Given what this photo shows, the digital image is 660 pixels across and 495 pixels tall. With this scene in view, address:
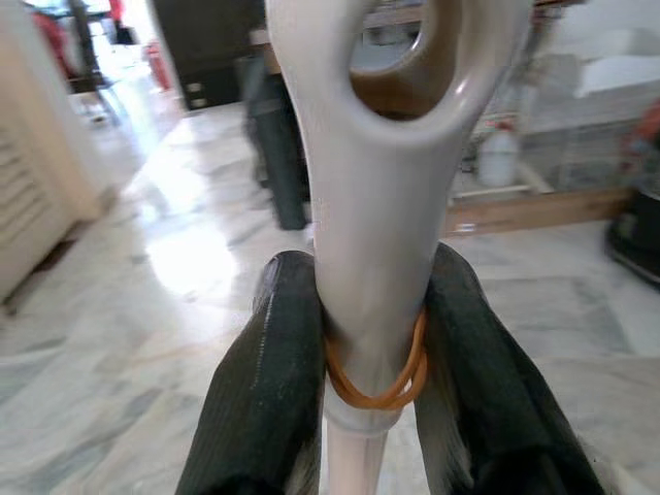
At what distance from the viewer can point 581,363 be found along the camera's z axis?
968mm

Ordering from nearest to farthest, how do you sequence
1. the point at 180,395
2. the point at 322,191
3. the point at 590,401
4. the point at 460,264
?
the point at 322,191 → the point at 460,264 → the point at 590,401 → the point at 180,395

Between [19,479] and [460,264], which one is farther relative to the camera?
[19,479]

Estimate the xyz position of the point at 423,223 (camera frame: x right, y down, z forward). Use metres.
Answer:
(0.014, -0.003, 0.064)

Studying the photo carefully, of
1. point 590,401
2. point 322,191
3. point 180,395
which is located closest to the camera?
point 322,191

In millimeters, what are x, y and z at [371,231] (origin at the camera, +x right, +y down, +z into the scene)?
(6, -2, 63)

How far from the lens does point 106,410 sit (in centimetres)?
104.5

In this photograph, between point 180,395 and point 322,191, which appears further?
point 180,395

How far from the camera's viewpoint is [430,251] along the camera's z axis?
0.069 metres

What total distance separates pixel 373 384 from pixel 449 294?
24 millimetres

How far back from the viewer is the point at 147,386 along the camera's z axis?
109.1 cm

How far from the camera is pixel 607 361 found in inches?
37.84

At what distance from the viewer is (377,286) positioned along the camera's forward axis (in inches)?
2.71

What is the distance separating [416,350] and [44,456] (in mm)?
1212

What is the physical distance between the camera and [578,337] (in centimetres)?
102.2

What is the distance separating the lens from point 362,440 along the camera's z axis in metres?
0.111

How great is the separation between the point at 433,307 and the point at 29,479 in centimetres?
120.6

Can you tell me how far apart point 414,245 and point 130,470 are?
1075 mm

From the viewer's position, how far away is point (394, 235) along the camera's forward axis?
0.063 m

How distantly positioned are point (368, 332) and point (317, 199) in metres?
0.026

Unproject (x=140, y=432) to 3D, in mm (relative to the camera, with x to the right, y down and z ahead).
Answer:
(-449, 435, 983)

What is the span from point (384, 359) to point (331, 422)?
1.38 inches

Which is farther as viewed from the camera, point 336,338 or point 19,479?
point 19,479
